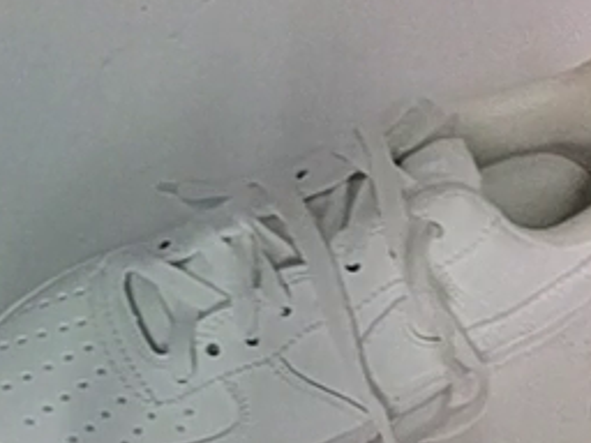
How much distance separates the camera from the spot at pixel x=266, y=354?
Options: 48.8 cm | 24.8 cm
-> 24.8 cm
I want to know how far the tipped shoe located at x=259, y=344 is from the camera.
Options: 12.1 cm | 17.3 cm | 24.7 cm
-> 24.7 cm
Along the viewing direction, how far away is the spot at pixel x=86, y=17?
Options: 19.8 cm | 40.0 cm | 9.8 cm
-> 40.0 cm
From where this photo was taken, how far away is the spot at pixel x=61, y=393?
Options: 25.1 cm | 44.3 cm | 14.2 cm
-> 25.1 cm
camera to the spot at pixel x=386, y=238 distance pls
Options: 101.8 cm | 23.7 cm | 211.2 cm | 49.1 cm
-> 23.7 cm
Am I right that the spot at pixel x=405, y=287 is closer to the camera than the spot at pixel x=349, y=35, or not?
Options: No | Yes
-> Yes
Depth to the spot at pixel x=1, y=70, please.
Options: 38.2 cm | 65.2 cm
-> 38.2 cm
